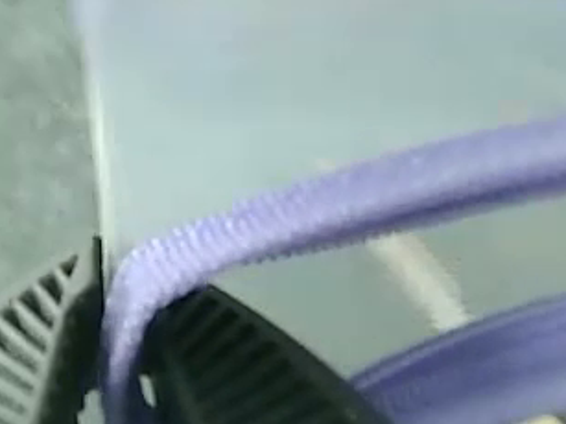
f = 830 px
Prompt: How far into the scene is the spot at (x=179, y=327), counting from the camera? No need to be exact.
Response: About 11 centimeters.

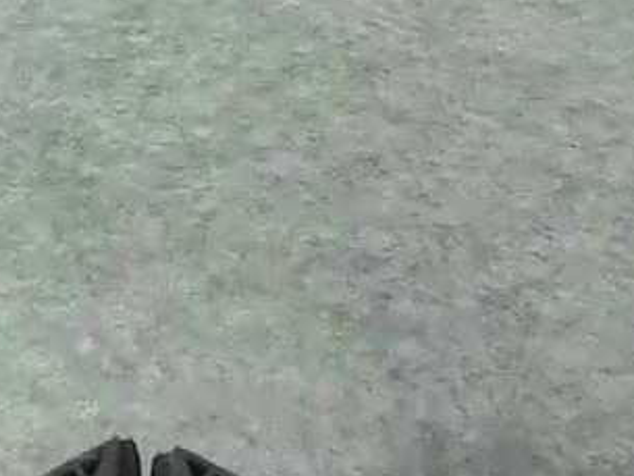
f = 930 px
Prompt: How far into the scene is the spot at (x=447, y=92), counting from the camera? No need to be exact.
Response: About 39 centimeters.

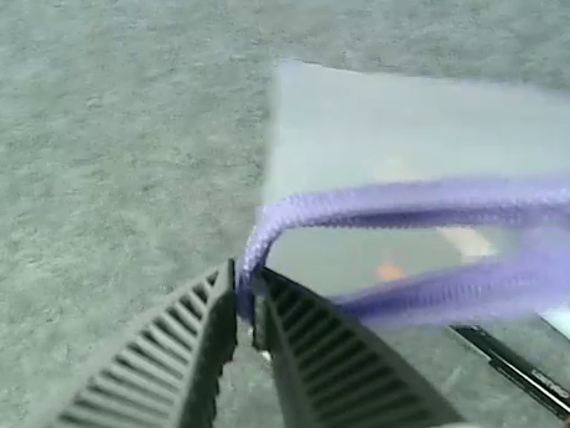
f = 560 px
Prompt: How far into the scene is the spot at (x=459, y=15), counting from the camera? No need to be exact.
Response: About 35 centimeters.

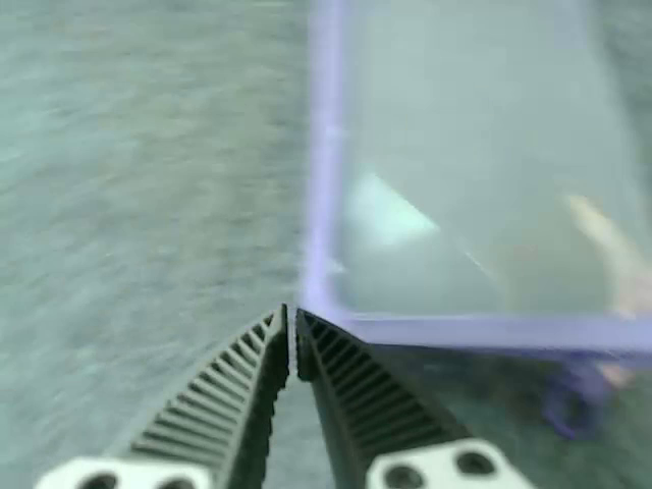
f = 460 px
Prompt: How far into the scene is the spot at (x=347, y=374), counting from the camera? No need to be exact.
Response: About 10 centimeters.

